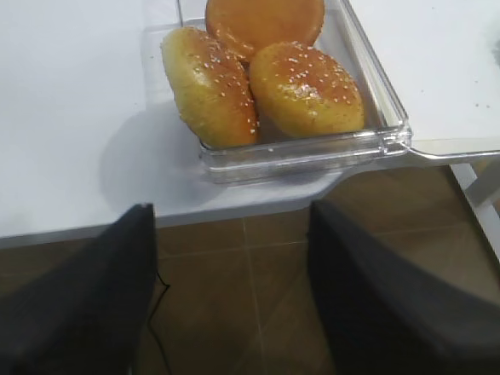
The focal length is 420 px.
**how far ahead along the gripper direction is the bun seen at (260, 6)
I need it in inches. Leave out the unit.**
9.7

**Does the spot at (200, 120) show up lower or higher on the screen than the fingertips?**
higher

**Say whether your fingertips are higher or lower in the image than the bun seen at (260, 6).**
lower

